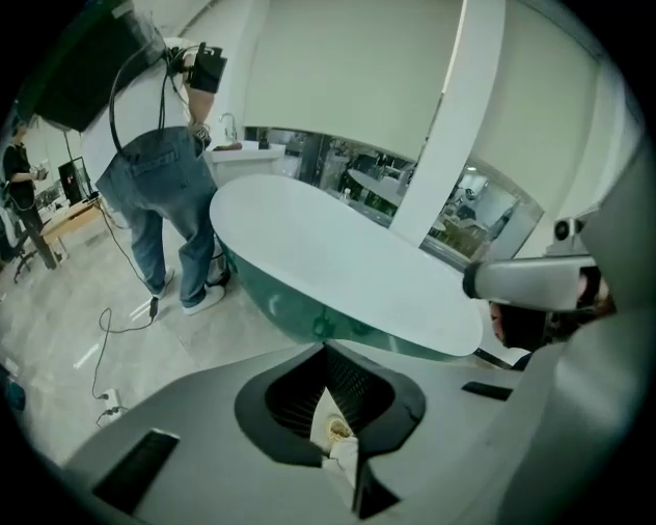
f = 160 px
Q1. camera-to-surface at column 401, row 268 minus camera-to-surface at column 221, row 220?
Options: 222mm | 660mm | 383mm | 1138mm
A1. 383mm

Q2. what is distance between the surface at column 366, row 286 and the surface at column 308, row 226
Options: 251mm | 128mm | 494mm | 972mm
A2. 494mm

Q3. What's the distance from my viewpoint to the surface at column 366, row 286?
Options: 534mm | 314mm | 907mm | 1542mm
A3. 907mm

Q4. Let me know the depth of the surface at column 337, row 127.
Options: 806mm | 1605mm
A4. 806mm

